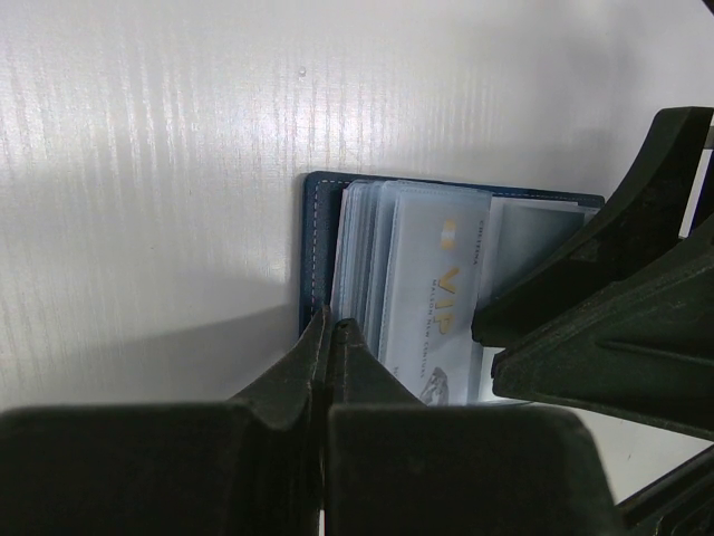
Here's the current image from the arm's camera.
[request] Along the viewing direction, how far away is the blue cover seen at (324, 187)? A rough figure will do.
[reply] 15cm
